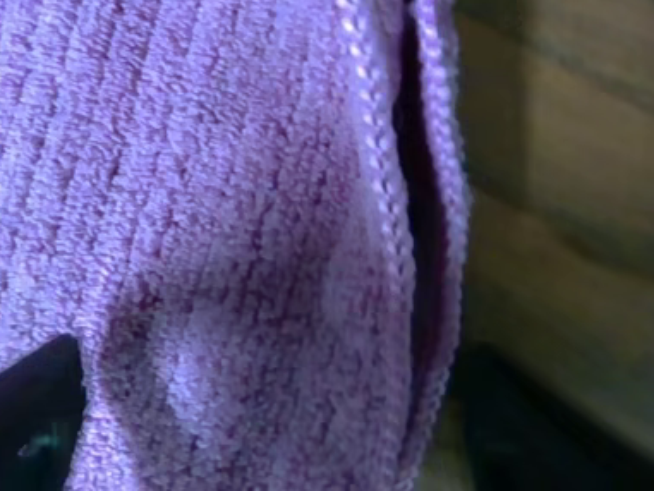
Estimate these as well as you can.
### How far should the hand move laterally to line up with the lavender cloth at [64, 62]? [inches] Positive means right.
-1.6

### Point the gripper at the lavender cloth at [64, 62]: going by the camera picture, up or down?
up

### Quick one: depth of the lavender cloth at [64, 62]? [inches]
4.2

